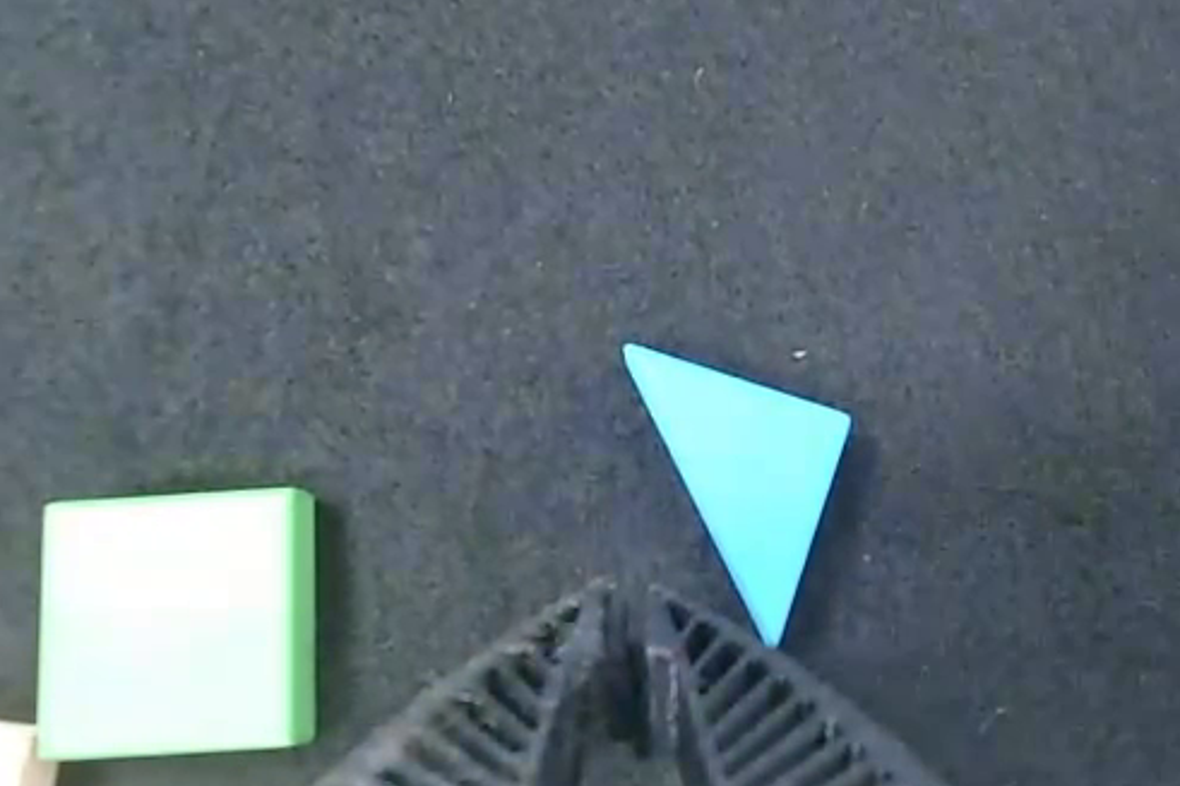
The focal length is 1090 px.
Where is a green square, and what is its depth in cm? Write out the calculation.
Pixel: (174, 623)
Opposite edges: (38, 628), (314, 620)
Size in pixels = sqrt((314 - 38)**2 + (628 - 620)**2) = 276 px
Actual size ~ 3.7 cm
Distance = focal length * actual size / size in pixels = 1090 * 3.7 / 276 = 14.6 cm
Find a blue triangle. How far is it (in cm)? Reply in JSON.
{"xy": [739, 481], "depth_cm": 15.2}
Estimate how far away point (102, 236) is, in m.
0.168
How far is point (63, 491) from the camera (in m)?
0.162
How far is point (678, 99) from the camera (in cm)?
16.9
